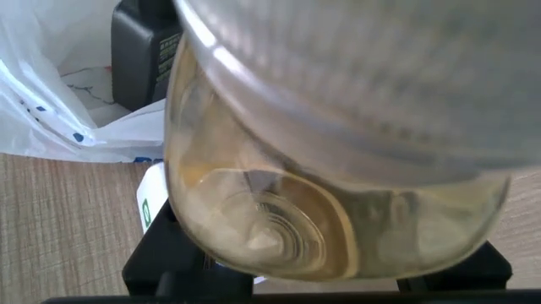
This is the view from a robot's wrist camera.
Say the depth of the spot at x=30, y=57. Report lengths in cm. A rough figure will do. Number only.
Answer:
14
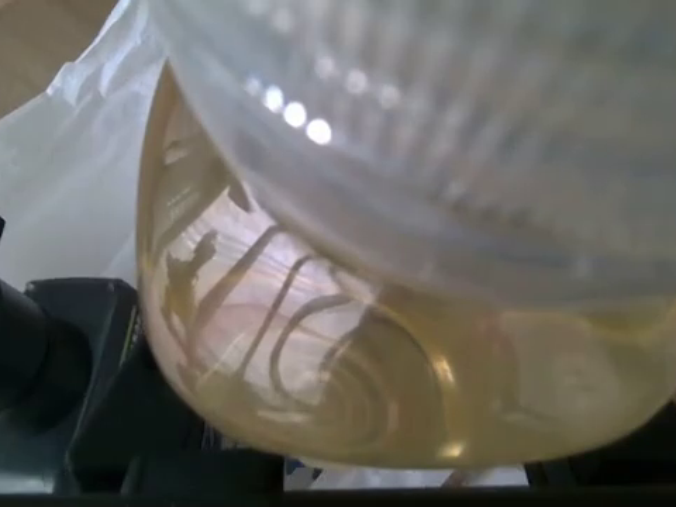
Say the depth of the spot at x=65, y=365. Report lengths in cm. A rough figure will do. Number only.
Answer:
11
